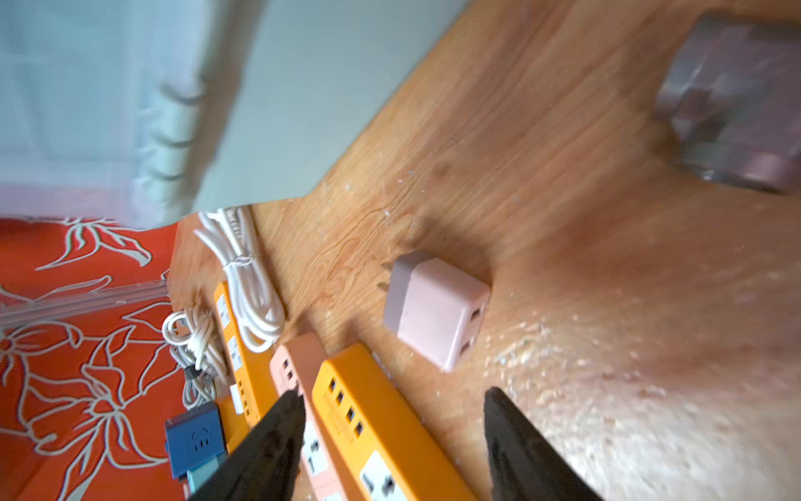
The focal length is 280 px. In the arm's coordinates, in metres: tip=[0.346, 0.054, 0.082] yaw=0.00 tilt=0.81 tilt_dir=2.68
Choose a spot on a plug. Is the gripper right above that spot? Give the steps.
Plug: at (435, 310)
Where the gripper would land: (469, 349)
Error right in the image: about -0.014 m
Error up in the image: about 0.017 m
Image right, in the arm's axes = (cos(yaw), sin(yaw)) = (cos(0.00), sin(0.00)) = (1.000, 0.000)
Image up, in the arm's axes = (-sin(yaw), cos(yaw)) = (0.000, 1.000)
Move = error right * image right + error up * image up = -0.014 * (1.000, 0.000) + 0.017 * (0.000, 1.000) = (-0.014, 0.017) m
New position = tip + move = (0.346, 0.054) + (-0.014, 0.017) = (0.332, 0.071) m
Distance to move = sqrt((-0.014)^2 + 0.017^2) = 0.022 m
Lined up (within 0.02 m)? 0.022 >= 0.02, so no
